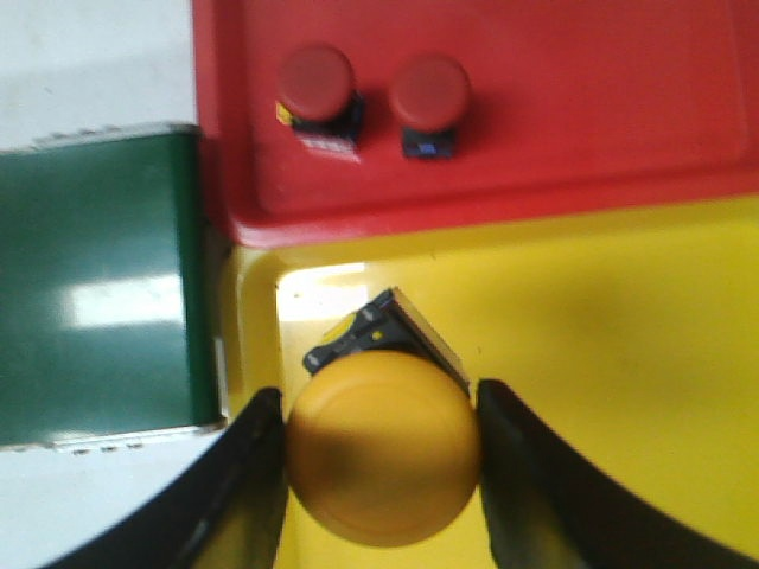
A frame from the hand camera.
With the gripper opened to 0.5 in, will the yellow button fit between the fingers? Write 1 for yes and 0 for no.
0
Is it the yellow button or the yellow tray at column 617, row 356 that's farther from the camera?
the yellow tray
